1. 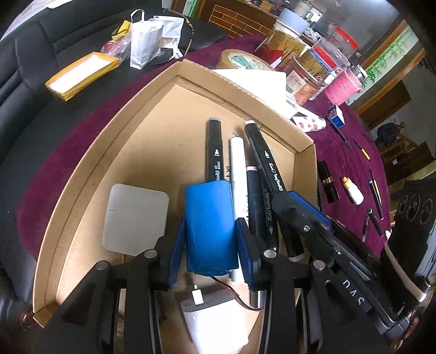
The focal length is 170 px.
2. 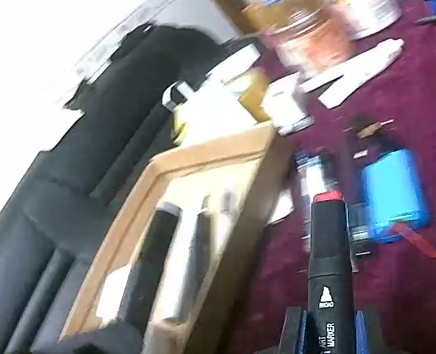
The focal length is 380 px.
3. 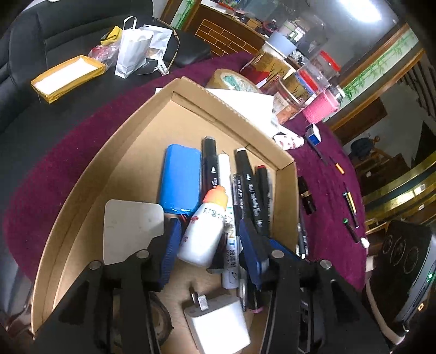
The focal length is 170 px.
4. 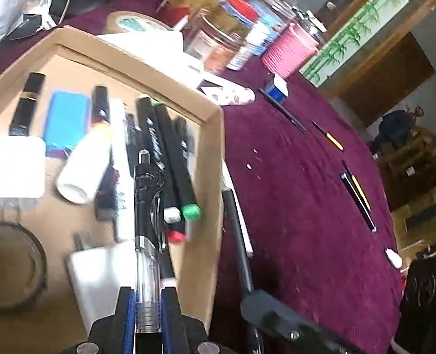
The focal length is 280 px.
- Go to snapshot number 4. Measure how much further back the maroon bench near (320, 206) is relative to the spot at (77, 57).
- 7.2 inches
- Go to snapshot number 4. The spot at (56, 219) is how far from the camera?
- 6.7 inches
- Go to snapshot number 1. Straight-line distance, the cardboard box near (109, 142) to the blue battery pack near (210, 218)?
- 4.0 inches
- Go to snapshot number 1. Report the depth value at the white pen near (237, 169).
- 6.2 inches
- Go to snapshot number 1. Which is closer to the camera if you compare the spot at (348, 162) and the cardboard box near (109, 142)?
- The cardboard box near (109, 142)
